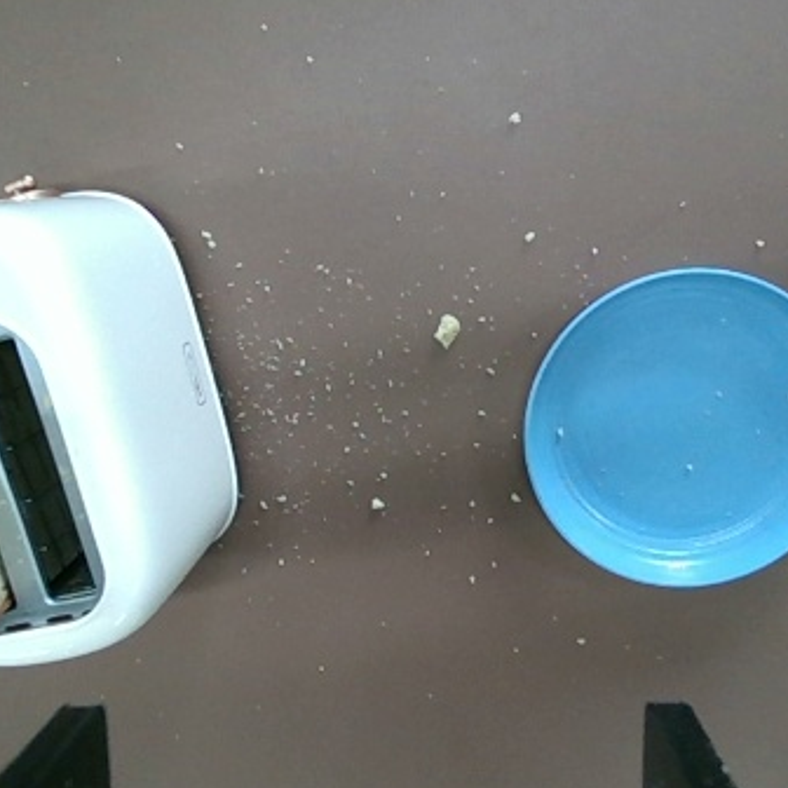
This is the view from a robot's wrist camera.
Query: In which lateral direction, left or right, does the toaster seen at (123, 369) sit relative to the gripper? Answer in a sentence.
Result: Aligning the TCP with the toaster seen at (123, 369) requires a shift to the left.
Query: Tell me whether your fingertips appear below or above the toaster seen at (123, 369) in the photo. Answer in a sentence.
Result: The fingertips appear below the toaster seen at (123, 369) in the photo.
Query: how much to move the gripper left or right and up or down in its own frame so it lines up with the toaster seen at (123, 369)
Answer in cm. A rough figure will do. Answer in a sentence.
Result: The in-plane displacement from the gripper axis to the toaster seen at (123, 369) amounts to 14 centimetres to the left and 4 centimetres up.
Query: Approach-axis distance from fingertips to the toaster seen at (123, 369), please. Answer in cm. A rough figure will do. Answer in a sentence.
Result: In the gripper's forward direction, the gap from the tips to the toaster seen at (123, 369) measures 27 centimetres.
